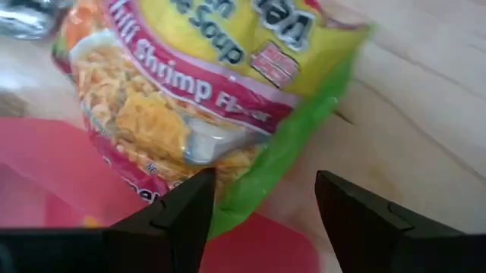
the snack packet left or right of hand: left
